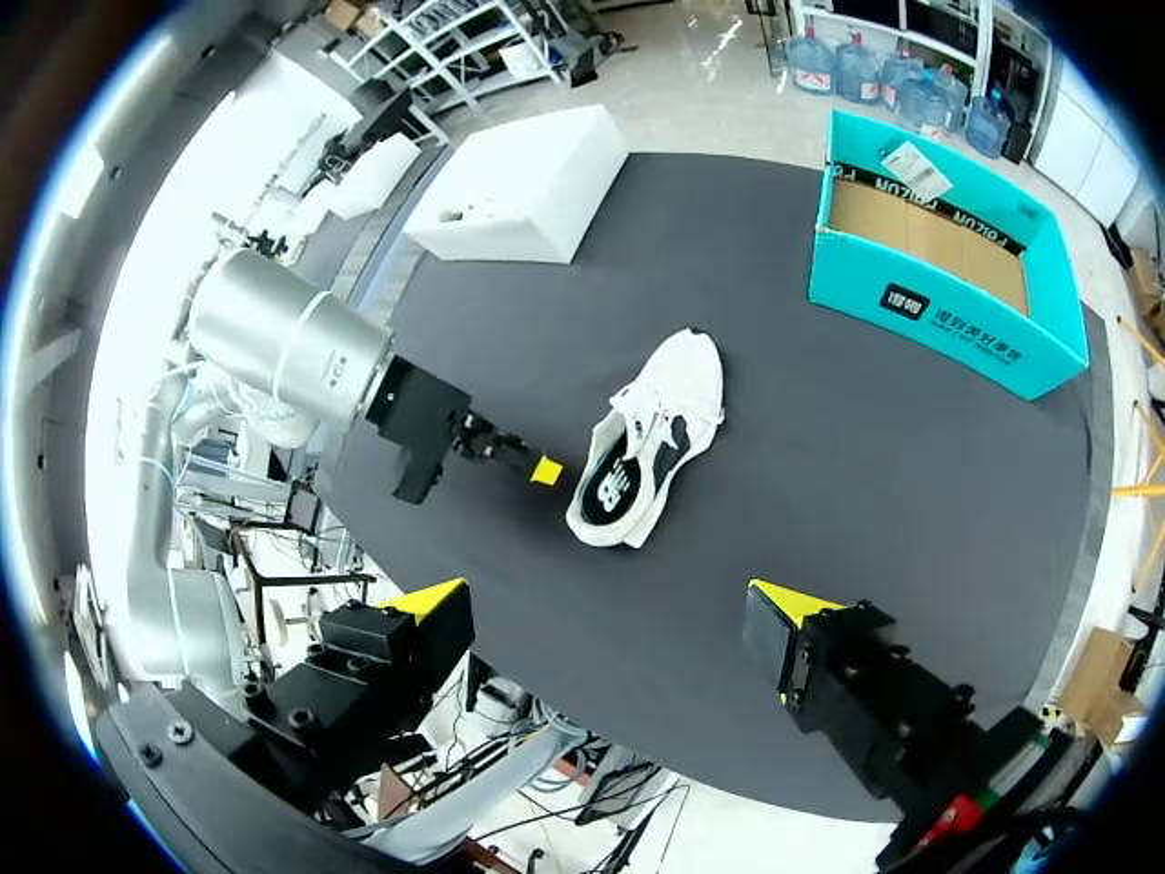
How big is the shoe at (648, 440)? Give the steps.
Physical span ≈ 28.2 cm
Edges: (580, 540), (714, 345)
Apparent span = sqrt((714 - 580)^2 + (540 - 345)^2) = 237 px
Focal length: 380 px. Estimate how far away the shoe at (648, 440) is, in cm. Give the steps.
Distance from the camera = focal length * physical span / apparent span = 380 * 28.2 / 237 = 45.2 cm
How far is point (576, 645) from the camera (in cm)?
48.7
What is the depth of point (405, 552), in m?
0.641
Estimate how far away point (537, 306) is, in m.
0.613
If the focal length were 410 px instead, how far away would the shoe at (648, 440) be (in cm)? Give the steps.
Distance from the camera = focal length * physical span / apparent span = 410 * 28.2 / 237 = 48.8 cm
